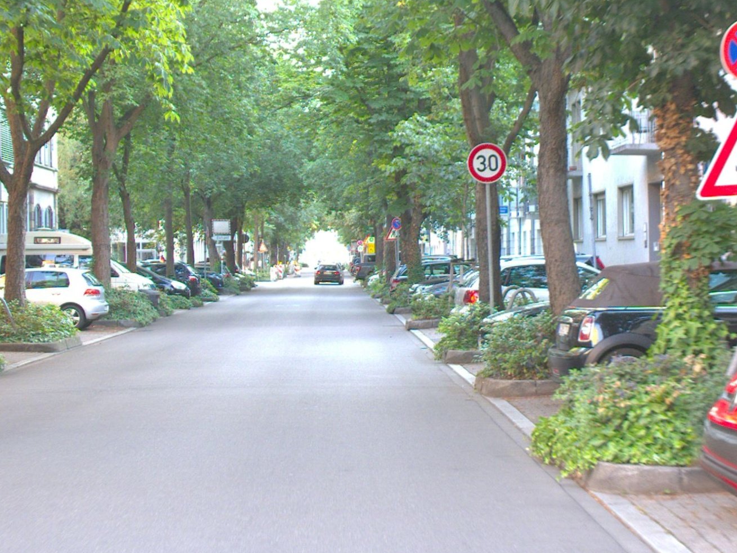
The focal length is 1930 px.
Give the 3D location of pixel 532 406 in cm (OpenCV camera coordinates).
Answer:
(169, 132, 1983)

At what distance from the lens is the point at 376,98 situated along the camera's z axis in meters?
55.5

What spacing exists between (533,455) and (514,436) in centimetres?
174

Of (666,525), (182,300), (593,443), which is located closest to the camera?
(666,525)

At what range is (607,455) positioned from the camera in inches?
493

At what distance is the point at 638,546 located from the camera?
10.3 metres

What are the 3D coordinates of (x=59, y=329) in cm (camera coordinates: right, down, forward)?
(-556, 94, 3467)

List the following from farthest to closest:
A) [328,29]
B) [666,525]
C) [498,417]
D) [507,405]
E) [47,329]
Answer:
[328,29]
[47,329]
[507,405]
[498,417]
[666,525]

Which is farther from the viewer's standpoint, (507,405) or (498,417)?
(507,405)

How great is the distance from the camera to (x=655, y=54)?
13.8 m

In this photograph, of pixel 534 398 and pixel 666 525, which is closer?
pixel 666 525

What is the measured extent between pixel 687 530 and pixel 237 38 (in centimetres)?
3645

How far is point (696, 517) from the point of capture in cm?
1123

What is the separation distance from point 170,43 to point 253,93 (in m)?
21.0

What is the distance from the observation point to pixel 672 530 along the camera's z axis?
1074 cm

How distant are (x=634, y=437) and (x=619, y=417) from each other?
27 cm

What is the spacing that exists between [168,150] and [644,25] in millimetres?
47801

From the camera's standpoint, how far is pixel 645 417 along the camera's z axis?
12.6m

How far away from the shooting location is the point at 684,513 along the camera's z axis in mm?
11588

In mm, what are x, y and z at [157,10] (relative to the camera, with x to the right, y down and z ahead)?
(-3697, -4636, 33737)

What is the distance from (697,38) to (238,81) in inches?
1413

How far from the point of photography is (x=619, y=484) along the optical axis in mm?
12378

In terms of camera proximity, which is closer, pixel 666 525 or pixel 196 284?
pixel 666 525
